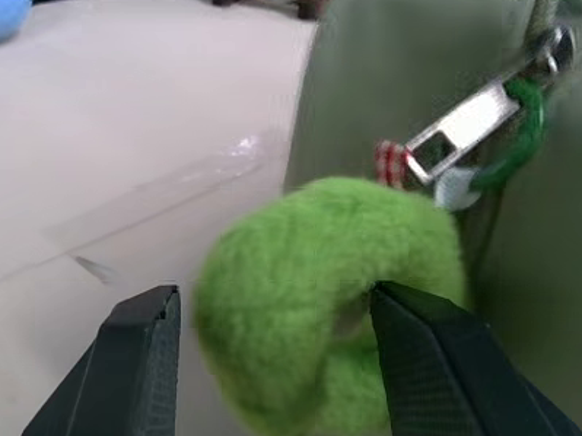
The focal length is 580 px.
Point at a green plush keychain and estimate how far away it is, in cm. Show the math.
Pixel: (331, 309)
Edge pixels: (242, 423), (397, 189)
Apparent size = sqrt((397 - 242)^2 + (423 - 189)^2) = 281 px
Real size ≈ 4.9 cm
Distance from the camera = focal length * real size / apparent size = 580 * 4.9 / 281 = 10.1 cm
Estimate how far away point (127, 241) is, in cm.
28.4
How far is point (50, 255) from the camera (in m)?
0.275
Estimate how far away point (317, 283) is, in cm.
8.8
